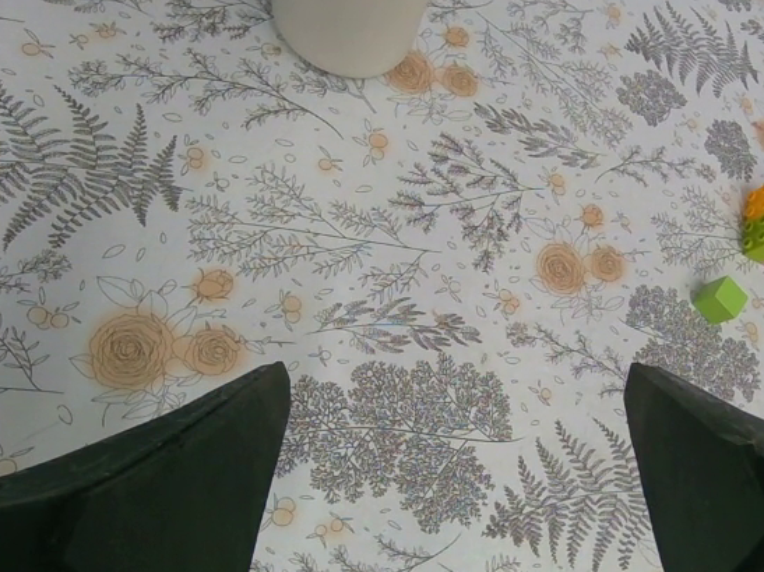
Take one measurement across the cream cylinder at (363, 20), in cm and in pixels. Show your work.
Physical size ≈ 9.5 cm
Opposite edges: (274, 20), (421, 20)
Size in the image = 421 − 274 = 147 px
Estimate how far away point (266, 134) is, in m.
0.382
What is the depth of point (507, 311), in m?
0.411
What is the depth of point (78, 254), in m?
0.325
